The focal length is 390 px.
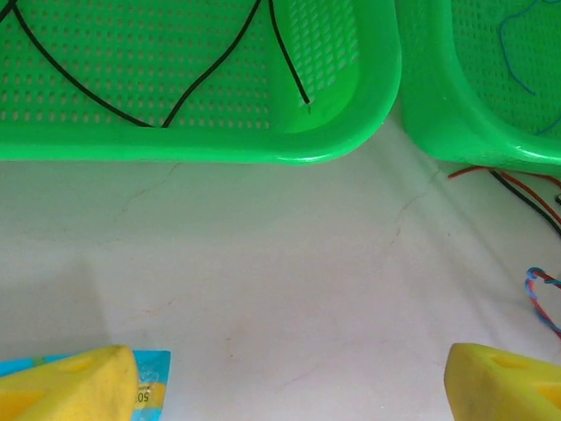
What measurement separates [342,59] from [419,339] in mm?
194

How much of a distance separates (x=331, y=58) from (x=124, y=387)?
21.0 cm

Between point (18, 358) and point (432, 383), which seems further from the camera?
point (432, 383)

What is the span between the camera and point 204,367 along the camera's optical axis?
23.2 centimetres

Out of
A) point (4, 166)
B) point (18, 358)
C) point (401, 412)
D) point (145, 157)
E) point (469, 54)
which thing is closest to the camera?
point (145, 157)

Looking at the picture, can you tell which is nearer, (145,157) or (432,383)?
(145,157)

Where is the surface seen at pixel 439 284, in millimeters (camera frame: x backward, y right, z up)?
(-284, 118, -55)

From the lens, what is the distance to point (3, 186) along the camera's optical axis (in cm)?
23.0

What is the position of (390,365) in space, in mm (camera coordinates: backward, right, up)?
(-260, 75, -106)

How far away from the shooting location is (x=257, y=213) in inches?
10.38

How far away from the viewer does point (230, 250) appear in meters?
0.253

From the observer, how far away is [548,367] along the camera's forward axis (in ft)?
0.246

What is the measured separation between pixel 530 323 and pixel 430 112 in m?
0.184

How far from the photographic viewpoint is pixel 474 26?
1.153 feet

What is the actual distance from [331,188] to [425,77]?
0.316 ft

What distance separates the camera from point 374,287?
10.67 inches

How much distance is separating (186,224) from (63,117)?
10.2 centimetres

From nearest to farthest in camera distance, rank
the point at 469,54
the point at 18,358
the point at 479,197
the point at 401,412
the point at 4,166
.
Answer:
the point at 18,358
the point at 4,166
the point at 401,412
the point at 479,197
the point at 469,54

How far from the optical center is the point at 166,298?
23.7 cm

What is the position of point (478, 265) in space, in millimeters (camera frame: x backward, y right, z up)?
(-296, 153, -43)

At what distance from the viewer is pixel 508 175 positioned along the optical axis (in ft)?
1.058

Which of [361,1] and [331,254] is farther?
[331,254]

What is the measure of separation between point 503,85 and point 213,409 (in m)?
0.350
